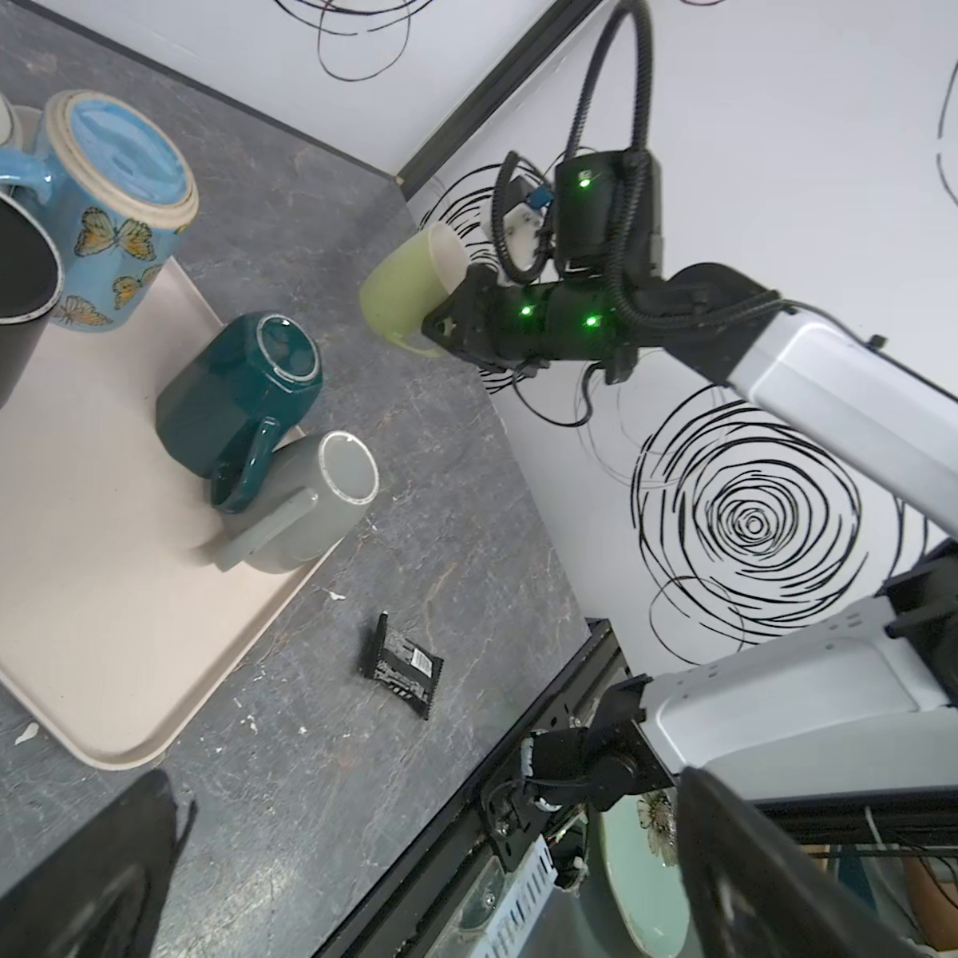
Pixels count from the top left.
Input: Which direction, left or right, would a camera pan that heads toward the butterfly mug @ column 101, row 177?
(A) right
(B) left
Output: B
Input: To crop this photo so the butterfly mug @ column 101, row 177 is cut out but the glossy grey ceramic mug @ column 319, row 487 stays in, which side should be trimmed: right or left?
(A) left
(B) right
Output: A
Input: Reading the camera's view from left to right, is the gripper reached after the teal mug @ column 229, row 407?
(A) yes
(B) no
Output: A
Input: If the gripper shifted slightly left, as seen from its camera, would its distance to the glossy grey ceramic mug @ column 319, row 487 become larger or smaller?
(A) smaller
(B) larger
Output: A
